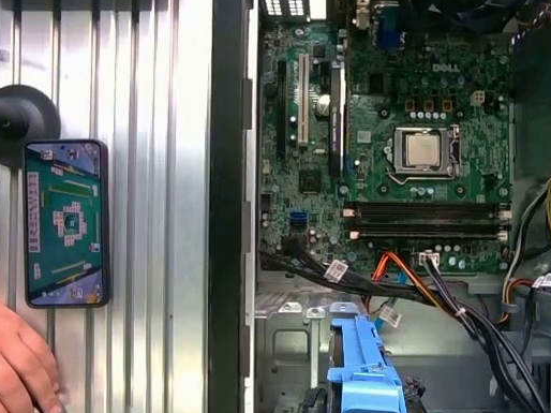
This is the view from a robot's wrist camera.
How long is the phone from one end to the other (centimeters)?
~16.3 cm

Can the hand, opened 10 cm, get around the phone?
yes

